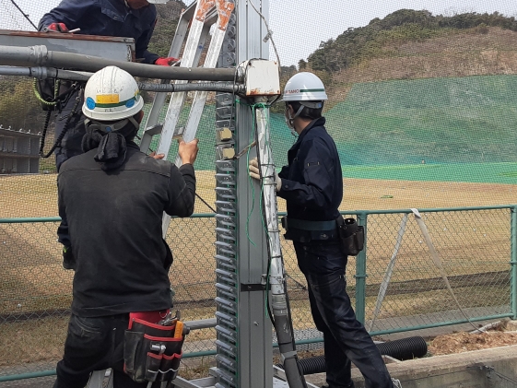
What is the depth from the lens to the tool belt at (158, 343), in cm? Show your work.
Edges: (141, 312), (141, 382)
Actual size parallel to the image plane ≈ 26.2 cm
Apparent size = 382 − 312 = 70 px
Focal length ≈ 590 px
Distance = focal length × actual size / apparent size = 590 × 26.2 / 70 = 220.8 cm
